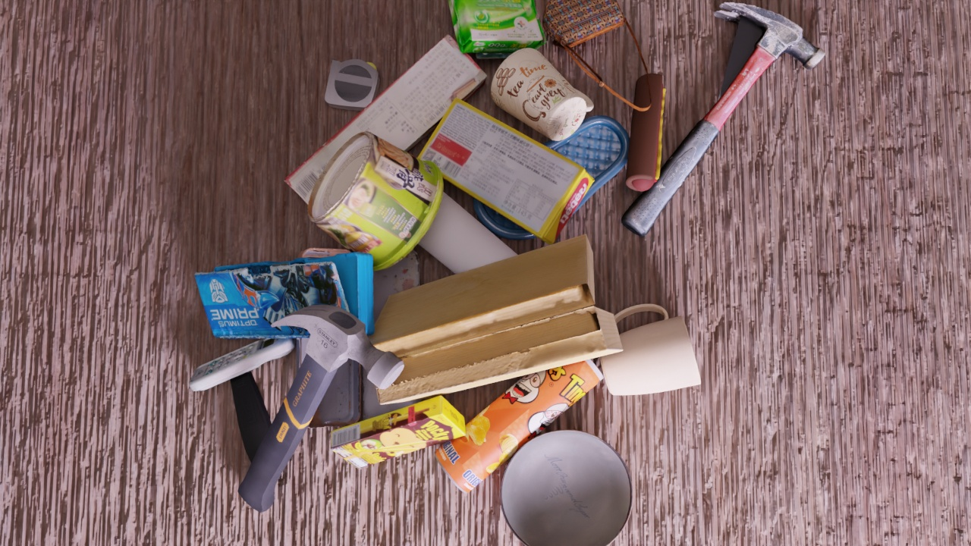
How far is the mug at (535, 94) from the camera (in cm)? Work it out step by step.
Endpoints: (502, 61), (576, 130)
Real span ≈ 12.3 cm
Span in the image = sqrt((576 - 502)^2 + (130 - 61)^2) = 101 px
Focal length ≈ 700 px
Depth = focal length * real span / span in the image = 700 * 12.3 / 101 = 85.2 cm
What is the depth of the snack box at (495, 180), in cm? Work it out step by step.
Endpoints: (436, 125), (574, 211)
Real span ≈ 19.0 cm
Span in the image = sqrt((574 - 436)^2 + (211 - 125)^2) = 163 px
Depth = focal length * real span / span in the image = 700 * 19.0 / 163 = 81.6 cm
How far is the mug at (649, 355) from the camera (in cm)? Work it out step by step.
Endpoints: (599, 362), (697, 362)
Real span ≈ 11.6 cm
Span in the image = 697 - 599 = 98 px
Depth = focal length * real span / span in the image = 700 * 11.6 / 98 = 82.9 cm
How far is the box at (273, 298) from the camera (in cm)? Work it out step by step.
Endpoints: (200, 299), (373, 289)
Real span ≈ 19.6 cm
Span in the image = sqrt((373 - 200)^2 + (299 - 289)^2) = 173 px
Depth = focal length * real span / span in the image = 700 * 19.6 / 173 = 79.3 cm
